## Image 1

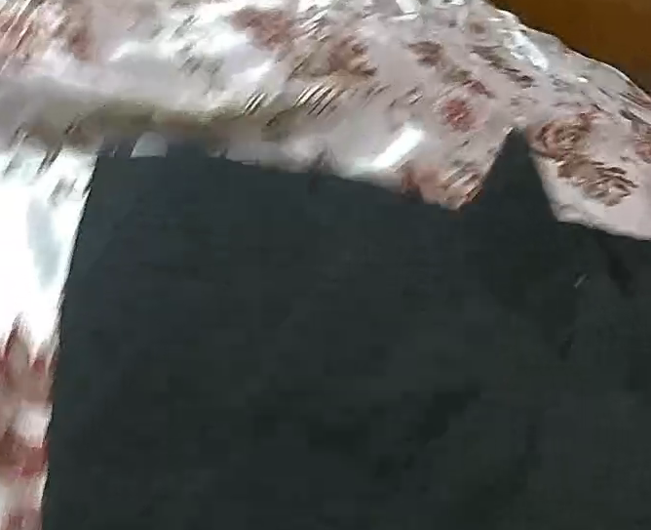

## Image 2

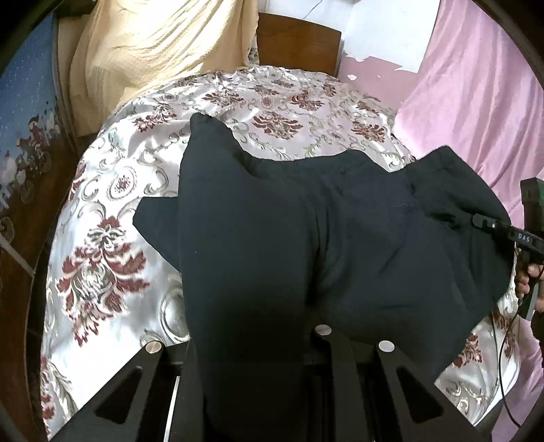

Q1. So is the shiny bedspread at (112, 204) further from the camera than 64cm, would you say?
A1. no

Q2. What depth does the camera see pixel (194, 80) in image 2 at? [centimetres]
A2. 70.7

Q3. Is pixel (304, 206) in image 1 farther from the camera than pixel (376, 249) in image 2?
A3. yes

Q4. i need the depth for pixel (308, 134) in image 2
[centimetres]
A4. 56.1

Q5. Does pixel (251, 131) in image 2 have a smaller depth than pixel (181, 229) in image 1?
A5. no

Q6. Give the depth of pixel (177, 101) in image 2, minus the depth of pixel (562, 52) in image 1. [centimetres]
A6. -74.8

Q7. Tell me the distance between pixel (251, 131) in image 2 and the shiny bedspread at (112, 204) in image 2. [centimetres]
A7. 39.1

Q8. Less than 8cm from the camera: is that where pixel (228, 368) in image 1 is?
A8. no

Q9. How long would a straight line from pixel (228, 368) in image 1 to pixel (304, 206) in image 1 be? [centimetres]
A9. 9.4

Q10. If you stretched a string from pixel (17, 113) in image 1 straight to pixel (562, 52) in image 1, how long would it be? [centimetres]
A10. 129.6

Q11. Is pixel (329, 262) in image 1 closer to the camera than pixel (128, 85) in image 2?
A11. yes

